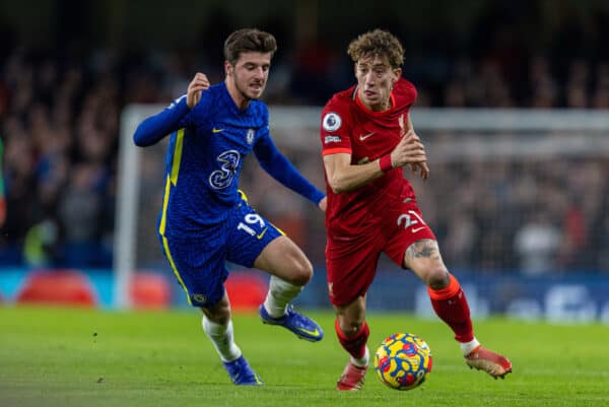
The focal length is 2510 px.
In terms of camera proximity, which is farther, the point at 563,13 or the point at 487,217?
the point at 563,13

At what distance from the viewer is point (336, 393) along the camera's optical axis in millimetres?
16672

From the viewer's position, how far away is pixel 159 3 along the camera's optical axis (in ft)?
179

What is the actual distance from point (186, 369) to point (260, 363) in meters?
2.60

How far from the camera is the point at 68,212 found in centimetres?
4319

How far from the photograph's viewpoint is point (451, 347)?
91.9 feet

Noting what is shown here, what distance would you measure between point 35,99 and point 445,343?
859 inches

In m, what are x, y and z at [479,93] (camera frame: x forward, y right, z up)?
(45.09, 3.15, 1.97)

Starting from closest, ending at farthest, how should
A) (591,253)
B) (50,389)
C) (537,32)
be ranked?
(50,389), (591,253), (537,32)

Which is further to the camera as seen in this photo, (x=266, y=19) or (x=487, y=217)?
(x=266, y=19)

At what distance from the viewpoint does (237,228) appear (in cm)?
1842

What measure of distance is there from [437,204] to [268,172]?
61.8 ft

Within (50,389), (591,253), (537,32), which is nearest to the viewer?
(50,389)

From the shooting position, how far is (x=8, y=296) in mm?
43281

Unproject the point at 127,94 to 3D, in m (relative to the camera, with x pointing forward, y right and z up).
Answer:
(49.34, -3.49, 2.14)

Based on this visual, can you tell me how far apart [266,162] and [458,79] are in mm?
26648

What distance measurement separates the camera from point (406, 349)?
16797 millimetres

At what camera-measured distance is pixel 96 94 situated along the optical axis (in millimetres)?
48469

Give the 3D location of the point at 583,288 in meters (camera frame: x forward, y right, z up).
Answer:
(38.16, 4.24, -1.30)

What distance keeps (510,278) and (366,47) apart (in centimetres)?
2145

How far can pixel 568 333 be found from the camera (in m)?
32.3

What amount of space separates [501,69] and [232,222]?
26.5m
